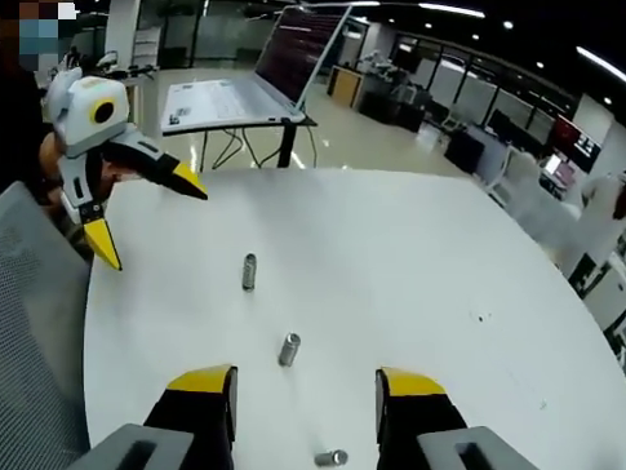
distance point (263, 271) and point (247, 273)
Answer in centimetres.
About 4.9 cm, straight-line.
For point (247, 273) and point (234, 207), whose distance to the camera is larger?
Farther: point (234, 207)
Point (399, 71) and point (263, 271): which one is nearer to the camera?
Point (263, 271) sits closer.
